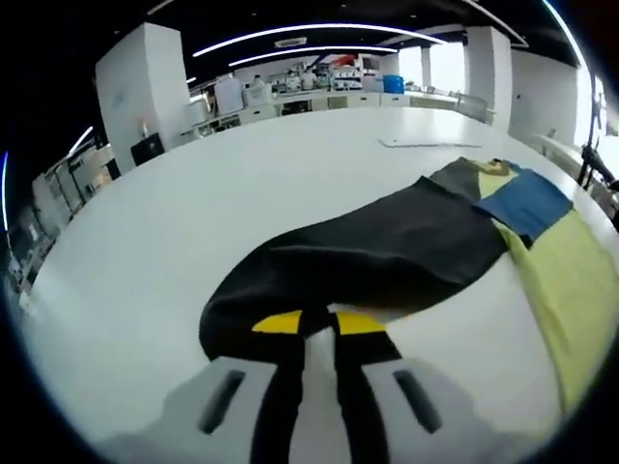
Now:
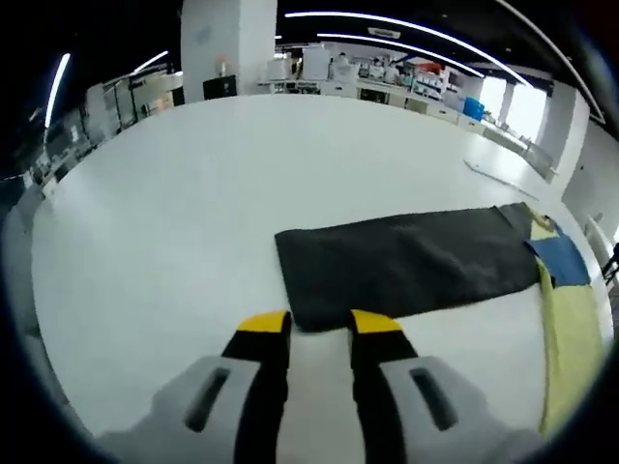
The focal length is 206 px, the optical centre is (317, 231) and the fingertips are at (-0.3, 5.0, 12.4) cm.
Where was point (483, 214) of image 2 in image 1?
[406, 195]
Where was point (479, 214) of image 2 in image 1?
[399, 198]
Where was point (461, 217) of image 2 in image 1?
[371, 213]
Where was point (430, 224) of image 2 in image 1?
[332, 233]
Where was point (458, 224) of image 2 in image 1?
[367, 226]
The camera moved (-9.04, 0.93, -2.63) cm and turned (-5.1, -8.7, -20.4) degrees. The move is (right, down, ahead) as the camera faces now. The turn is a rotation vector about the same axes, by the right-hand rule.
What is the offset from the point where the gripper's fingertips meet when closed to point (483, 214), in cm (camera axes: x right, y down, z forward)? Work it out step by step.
Match in image 1: (406, 195)
Lens distortion: too large to triangulate
Depth ≈ 21.5 cm
Right of the camera ≈ 22.8 cm
Down from the camera ≈ -2.3 cm
Offset = (right, down, depth) - fingertips = (22.8, -2.3, 21.5) - (-0.3, 5.0, 12.4) = (23.1, -7.3, 9.1) cm
Between the fingers? no
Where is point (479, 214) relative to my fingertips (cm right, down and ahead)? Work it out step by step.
Match in image 1: (399, 198)
Lens distortion: too large to triangulate
Depth ≈ 21.5 cm
Right of the camera ≈ 22.0 cm
Down from the camera ≈ -2.3 cm
Offset = (right, down, depth) - fingertips = (22.0, -2.3, 21.5) - (-0.3, 5.0, 12.4) = (22.3, -7.3, 9.1) cm
Between the fingers? no
